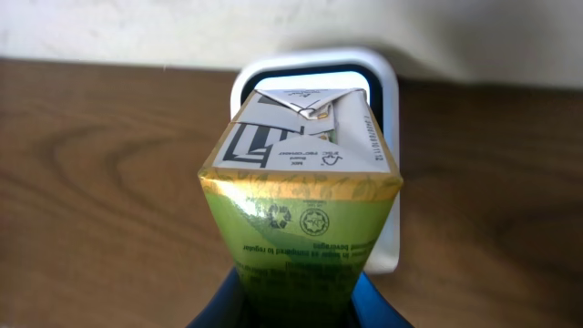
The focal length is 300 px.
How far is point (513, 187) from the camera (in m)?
0.192
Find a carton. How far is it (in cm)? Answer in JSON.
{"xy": [302, 181], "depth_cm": 5.1}
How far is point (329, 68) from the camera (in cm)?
14.6
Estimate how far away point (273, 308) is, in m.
0.068
